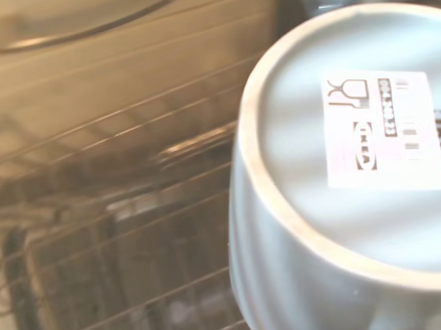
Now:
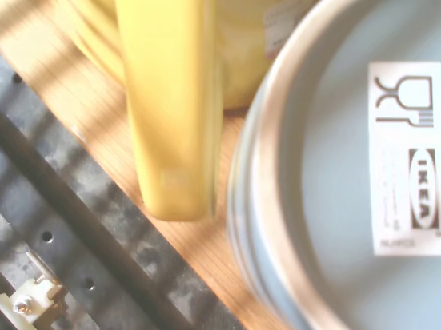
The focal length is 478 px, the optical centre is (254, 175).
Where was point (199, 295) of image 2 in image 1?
out of view
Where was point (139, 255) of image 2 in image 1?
out of view
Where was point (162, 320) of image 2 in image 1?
out of view
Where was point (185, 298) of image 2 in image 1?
out of view
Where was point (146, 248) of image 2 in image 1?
out of view
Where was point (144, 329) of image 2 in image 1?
out of view
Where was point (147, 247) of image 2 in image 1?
out of view
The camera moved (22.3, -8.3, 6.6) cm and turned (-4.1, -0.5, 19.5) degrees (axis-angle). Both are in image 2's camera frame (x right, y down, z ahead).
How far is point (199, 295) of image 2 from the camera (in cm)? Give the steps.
Match in image 1: out of view, so can't triangulate
Depth by eye ≈ 23.9 cm
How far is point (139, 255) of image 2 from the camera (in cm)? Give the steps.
Match in image 1: out of view, so can't triangulate
Depth by eye ≈ 24.0 cm
